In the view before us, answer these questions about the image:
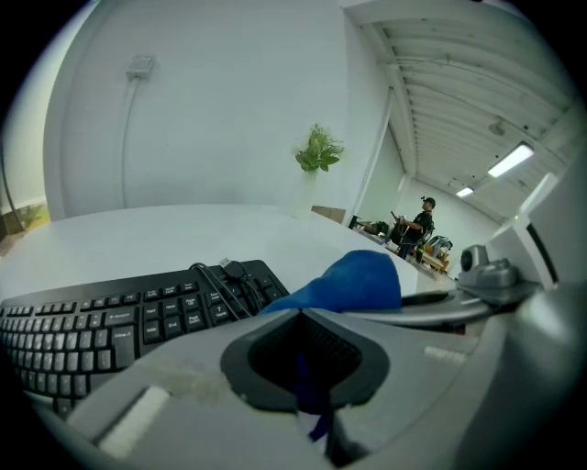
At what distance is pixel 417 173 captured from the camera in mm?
3345

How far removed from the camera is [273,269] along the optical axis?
0.216 metres

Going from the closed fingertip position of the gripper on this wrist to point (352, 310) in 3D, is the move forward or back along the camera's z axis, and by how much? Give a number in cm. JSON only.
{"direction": "back", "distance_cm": 1.9}

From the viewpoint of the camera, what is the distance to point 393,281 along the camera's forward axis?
95mm

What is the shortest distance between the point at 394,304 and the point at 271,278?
0.129 meters

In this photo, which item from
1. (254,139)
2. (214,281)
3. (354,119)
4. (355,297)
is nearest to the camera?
(355,297)

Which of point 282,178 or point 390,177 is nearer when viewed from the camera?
point 282,178

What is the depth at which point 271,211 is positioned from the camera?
19.77 inches

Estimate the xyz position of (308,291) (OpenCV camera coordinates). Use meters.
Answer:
(0.009, 0.045, 0.108)

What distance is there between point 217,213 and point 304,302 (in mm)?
371

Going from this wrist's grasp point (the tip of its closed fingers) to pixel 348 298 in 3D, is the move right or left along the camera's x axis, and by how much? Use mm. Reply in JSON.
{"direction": "right", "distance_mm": 31}

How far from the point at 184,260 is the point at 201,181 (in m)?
0.462

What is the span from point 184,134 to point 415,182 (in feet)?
18.148

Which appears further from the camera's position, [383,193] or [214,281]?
[383,193]

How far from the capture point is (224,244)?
0.241 meters

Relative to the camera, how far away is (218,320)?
0.097m

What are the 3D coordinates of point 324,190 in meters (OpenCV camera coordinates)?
(0.212, -0.360, 1.043)

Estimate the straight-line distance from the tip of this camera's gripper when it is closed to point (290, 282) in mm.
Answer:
91

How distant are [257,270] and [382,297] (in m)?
0.136

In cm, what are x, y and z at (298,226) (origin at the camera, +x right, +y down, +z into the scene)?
(0.4, -3.1, 43.2)

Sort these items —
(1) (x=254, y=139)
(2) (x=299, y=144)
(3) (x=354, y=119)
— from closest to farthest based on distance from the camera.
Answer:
1. (2) (x=299, y=144)
2. (1) (x=254, y=139)
3. (3) (x=354, y=119)

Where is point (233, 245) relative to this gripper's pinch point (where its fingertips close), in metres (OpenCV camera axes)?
(-0.129, -0.036, 0.137)

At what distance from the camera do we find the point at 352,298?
3.78 inches

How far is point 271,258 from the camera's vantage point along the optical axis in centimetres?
24.3

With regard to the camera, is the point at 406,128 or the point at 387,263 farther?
the point at 406,128

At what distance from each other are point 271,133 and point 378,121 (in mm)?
1379

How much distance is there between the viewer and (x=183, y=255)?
183 millimetres
